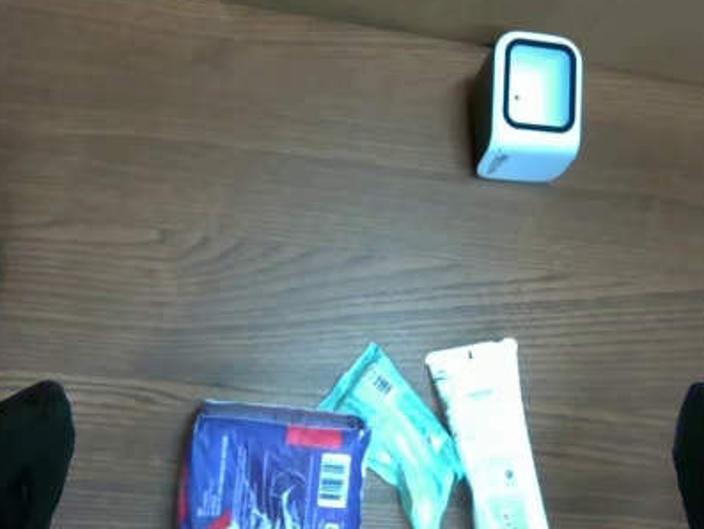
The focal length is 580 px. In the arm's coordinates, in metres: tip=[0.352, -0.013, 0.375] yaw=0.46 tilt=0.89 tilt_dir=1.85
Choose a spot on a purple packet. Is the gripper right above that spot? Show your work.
Purple packet: pixel (277, 457)
Going straight down, the gripper lands at: (254, 448)
Offset right in the image: about 0.015 m
Offset up in the image: about -0.005 m
Image right, in the arm's axes = (cos(yaw), sin(yaw)) = (cos(0.46), sin(0.46)) = (0.896, 0.444)
Image up, in the arm's axes = (-sin(yaw), cos(yaw)) = (-0.444, 0.896)
Move = offset right * image right + offset up * image up = 0.015 * (0.896, 0.444) + (-0.005) * (-0.444, 0.896) = (0.016, 0.002) m
Target = tip + move = (0.352, -0.013) + (0.016, 0.002) = (0.368, -0.011) m
Distance to move = sqrt(0.016^2 + 0.002^2) = 0.016 m
Lined up (within 0.02 m)? 0.016 < 0.02, so yes
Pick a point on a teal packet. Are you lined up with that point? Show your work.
Teal packet: pixel (410, 457)
Going straight down, the gripper lands at: (254, 448)
Offset right in the image: about 0.119 m
Offset up in the image: about -0.004 m
Image right, in the arm's axes = (cos(yaw), sin(yaw)) = (cos(0.46), sin(0.46)) = (0.896, 0.444)
Image up, in the arm's axes = (-sin(yaw), cos(yaw)) = (-0.444, 0.896)
Move = offset right * image right + offset up * image up = 0.119 * (0.896, 0.444) + (-0.004) * (-0.444, 0.896) = (0.108, 0.049) m
Target = tip + move = (0.352, -0.013) + (0.108, 0.049) = (0.460, 0.036) m
Distance to move = sqrt(0.108^2 + 0.049^2) = 0.119 m
Lined up (within 0.02 m)? 0.119 >= 0.02, so no
